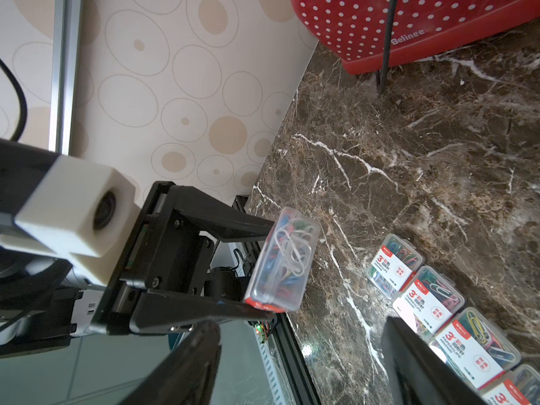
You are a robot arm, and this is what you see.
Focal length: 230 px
I can touch the red dotted toaster with my fingertips by moving 15.5 cm right, 14.2 cm up and 26.6 cm forward.
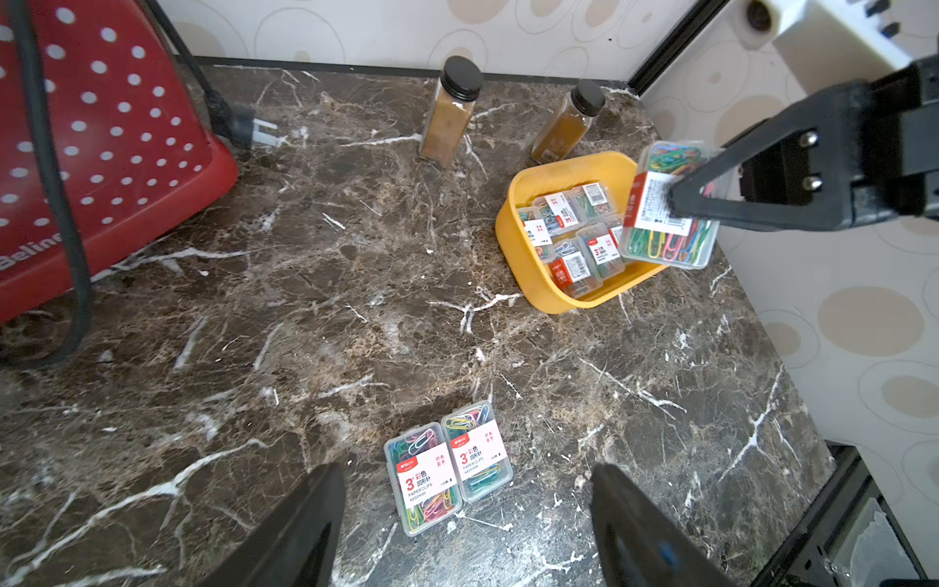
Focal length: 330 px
I can touch the red dotted toaster with my fingertips by moving 22.3 cm left, 5.8 cm up and 18.1 cm forward.
